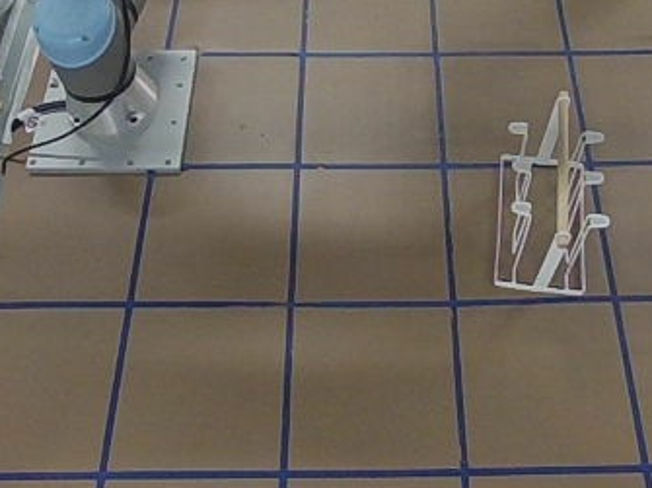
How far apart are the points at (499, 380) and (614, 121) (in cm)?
50.1
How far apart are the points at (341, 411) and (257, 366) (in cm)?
13.5
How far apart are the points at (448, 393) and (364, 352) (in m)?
0.130
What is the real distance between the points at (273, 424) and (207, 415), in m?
0.093
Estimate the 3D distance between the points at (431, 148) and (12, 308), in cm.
68.8
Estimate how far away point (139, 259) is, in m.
1.098
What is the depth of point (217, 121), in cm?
122.9
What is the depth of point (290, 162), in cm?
118.4
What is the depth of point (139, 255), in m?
1.102
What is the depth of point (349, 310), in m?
1.059
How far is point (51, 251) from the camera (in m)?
1.104
